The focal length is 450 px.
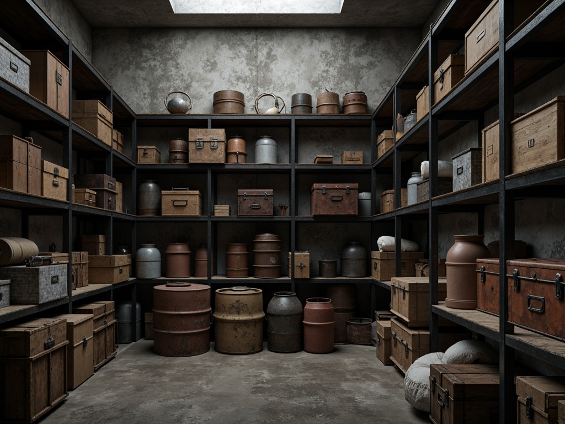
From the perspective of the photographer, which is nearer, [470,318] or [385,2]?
[470,318]

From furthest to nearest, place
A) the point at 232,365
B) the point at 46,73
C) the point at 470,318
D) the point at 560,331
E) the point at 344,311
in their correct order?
the point at 344,311 > the point at 232,365 > the point at 46,73 > the point at 470,318 > the point at 560,331

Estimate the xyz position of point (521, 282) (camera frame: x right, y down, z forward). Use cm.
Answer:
(153, 46, 295)

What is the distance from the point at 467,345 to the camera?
4020 millimetres

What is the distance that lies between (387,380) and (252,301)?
206cm

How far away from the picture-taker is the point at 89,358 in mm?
4922

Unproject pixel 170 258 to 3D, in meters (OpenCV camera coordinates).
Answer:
(-1.86, 0.76, 7.29)

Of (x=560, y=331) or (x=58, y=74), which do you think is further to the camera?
(x=58, y=74)

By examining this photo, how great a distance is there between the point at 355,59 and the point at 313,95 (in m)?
1.01

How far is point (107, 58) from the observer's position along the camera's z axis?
8032mm

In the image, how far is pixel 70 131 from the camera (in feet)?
16.3

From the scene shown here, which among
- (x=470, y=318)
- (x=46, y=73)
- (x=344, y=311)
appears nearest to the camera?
(x=470, y=318)

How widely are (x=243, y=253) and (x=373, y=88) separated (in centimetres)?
384

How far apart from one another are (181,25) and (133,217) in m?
3.60

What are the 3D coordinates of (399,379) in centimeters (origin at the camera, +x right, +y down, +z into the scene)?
(134, 192, 518)

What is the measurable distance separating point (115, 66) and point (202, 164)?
8.84 feet

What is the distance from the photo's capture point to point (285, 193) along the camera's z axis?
8240mm

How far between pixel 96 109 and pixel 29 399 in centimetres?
374

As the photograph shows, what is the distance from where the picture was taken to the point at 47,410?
388 centimetres

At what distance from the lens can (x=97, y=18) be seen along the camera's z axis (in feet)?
24.9

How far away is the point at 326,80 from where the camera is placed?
8.18 m

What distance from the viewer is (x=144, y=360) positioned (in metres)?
5.79

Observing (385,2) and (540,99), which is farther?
(385,2)
